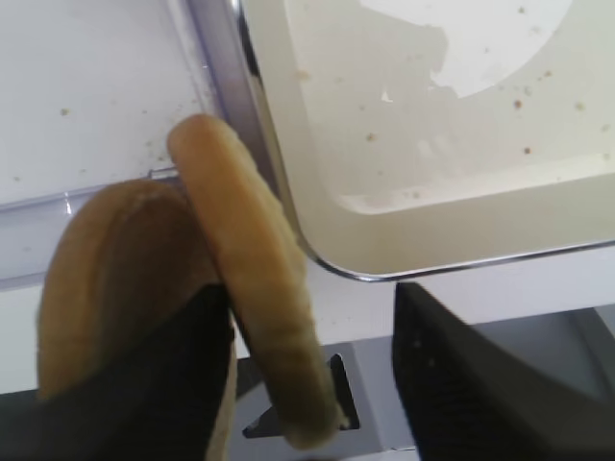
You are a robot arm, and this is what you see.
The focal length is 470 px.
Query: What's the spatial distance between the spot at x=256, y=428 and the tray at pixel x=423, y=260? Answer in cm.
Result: approx. 20.1 centimetres
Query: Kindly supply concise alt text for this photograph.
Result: A blurry, elongated orange-tan object is seen in front of a cream-coloured tray with a rounded corner.
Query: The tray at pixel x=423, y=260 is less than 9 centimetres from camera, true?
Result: no
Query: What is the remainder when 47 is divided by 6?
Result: The remainder is 5, since 6 multiplied by 7 equals 42.
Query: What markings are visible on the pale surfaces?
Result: Small, scattered brownish specks
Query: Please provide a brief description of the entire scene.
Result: The photograph is a close view of a pale, tray-like container with a rounded corner, resting beside other whitish surfaces. Blurred tan and brownish elongated shapes occupy the lower left and centre, and a dark, out-of-focus shape appears at the lower right.
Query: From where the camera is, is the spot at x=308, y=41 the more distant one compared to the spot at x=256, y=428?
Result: no
